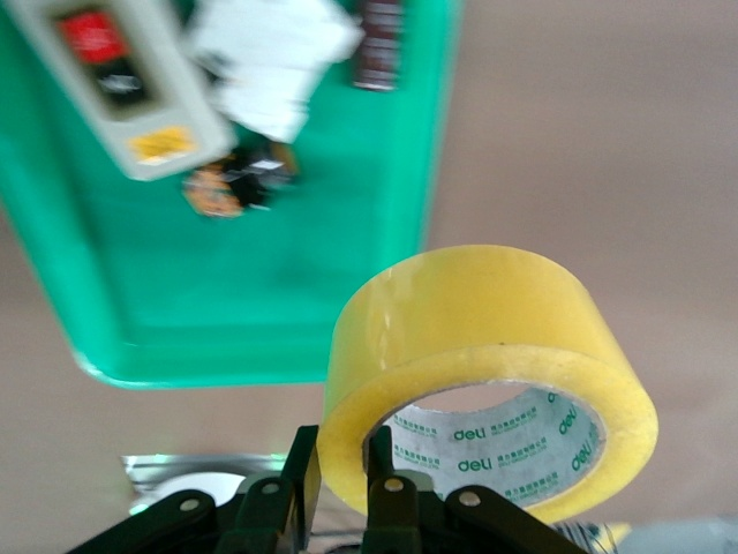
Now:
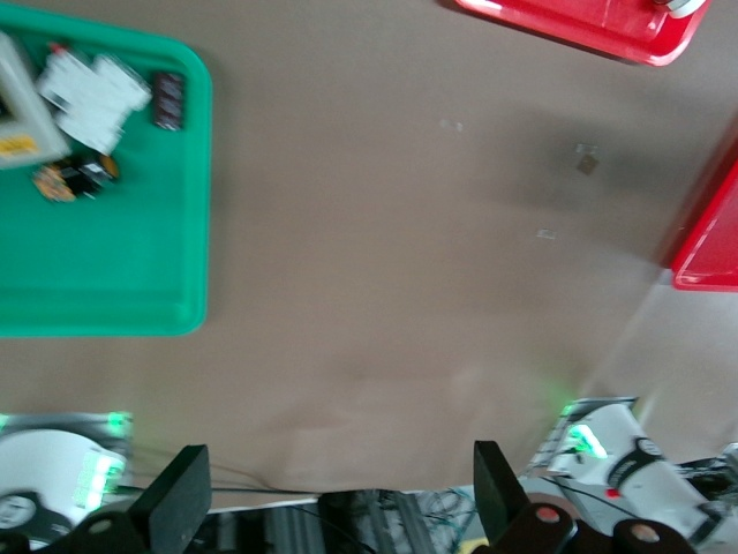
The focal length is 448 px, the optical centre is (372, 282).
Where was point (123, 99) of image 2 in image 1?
[312, 47]
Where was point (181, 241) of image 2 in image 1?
[374, 258]
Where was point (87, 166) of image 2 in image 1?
[254, 165]
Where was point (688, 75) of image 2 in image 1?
out of view
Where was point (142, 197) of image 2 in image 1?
[325, 201]
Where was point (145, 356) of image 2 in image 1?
[318, 395]
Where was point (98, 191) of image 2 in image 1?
[272, 197]
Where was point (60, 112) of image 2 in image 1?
[220, 82]
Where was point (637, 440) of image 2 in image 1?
out of view
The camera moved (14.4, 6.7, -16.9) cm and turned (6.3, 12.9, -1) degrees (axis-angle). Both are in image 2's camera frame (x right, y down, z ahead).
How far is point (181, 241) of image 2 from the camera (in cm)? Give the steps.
Match in image 1: (374, 258)
Lens distortion: small
Without the rotation = (374, 258) rotated by (-6.3, -12.9, 1) degrees = (271, 307)
Parallax in x = 271 - 181 = 90 px
Pixels from centre = 271 - 372 = -101 px
Depth = (focal length * move right - pixels from centre * move ahead) / parallax = (448 * 14.4 - (-101) * (-16.9)) / 90 = (6451.2 - 1706.9) / 90 = 4744.3 / 90 = 52.7 cm
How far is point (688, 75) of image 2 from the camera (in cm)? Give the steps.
Match in image 1: out of view, so can't triangulate
Estimated depth ≈ 59.5 cm
